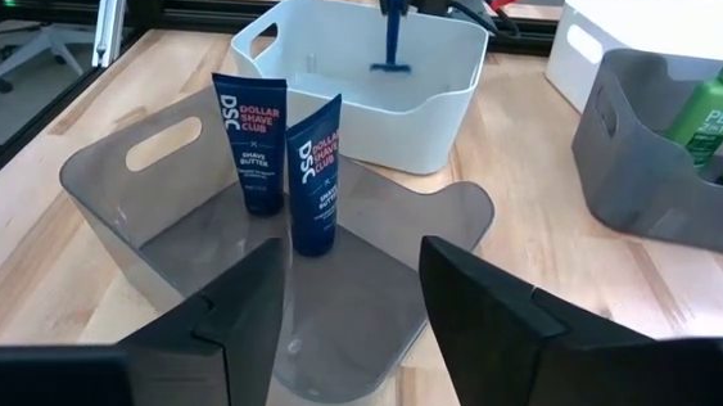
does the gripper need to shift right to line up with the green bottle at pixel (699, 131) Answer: yes
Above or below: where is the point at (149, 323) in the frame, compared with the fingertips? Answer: below
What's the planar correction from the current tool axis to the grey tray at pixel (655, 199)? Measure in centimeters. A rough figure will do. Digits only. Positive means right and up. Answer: 21, -5
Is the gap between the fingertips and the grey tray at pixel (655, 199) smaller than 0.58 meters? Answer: yes
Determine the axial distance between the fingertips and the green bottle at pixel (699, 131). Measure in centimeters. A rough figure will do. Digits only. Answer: 20
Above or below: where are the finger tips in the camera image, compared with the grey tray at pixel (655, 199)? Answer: below
